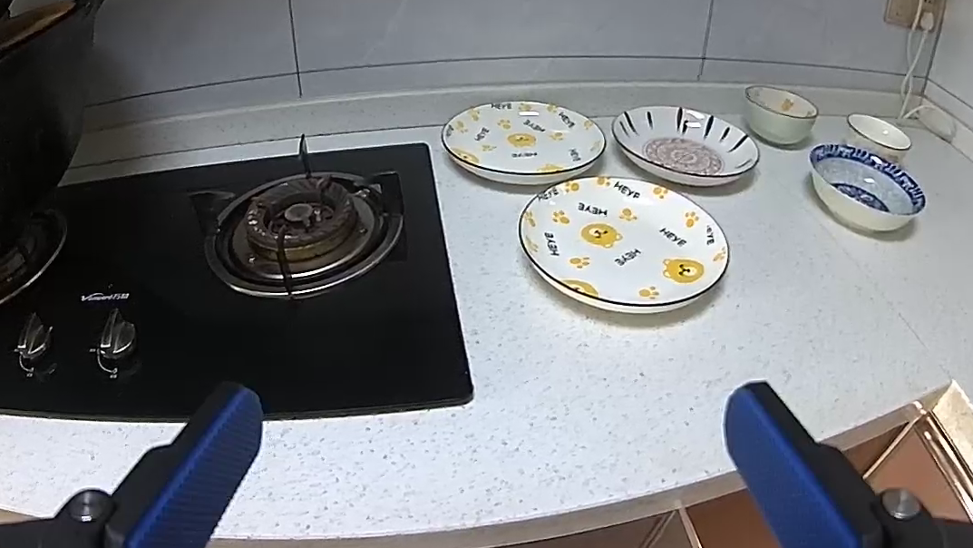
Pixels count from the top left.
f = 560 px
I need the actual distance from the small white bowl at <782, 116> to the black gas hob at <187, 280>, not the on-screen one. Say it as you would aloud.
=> thirty-three inches
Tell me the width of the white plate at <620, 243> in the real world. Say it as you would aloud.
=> nine inches
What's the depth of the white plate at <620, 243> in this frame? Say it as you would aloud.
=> twenty-four inches
